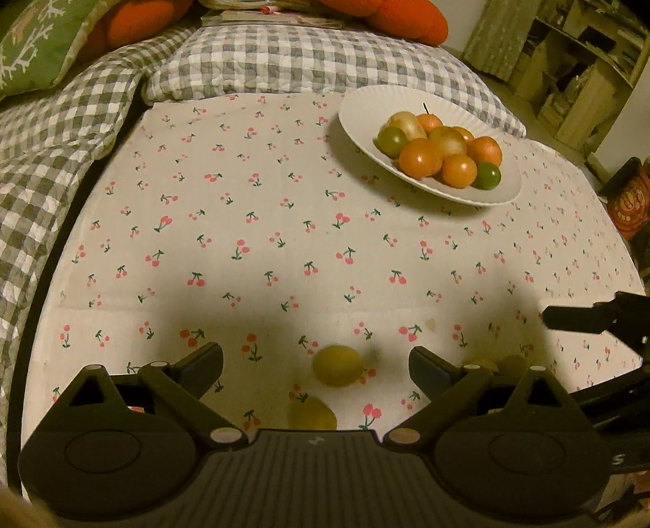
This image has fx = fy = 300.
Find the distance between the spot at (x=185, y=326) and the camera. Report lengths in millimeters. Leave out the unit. 190
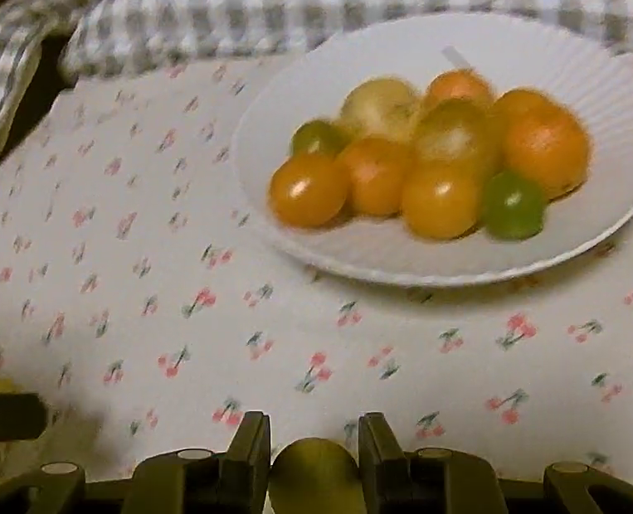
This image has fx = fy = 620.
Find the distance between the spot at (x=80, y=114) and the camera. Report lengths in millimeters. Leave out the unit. 467
